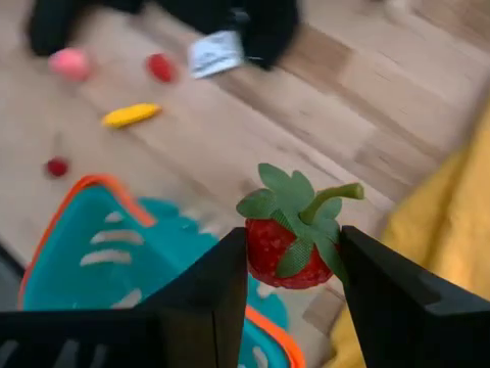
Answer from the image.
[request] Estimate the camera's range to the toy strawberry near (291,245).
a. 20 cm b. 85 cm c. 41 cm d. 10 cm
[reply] d
